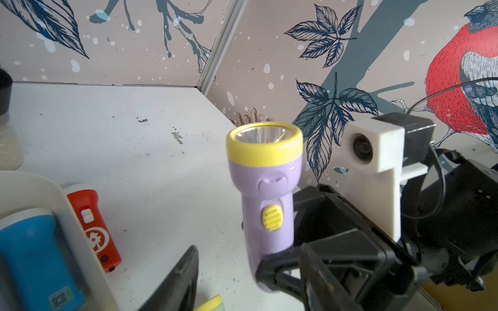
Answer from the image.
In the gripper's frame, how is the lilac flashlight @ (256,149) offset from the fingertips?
right: 0.2 in, up: 2.0 in, forward: 0.6 in
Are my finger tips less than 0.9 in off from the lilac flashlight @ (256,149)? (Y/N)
N
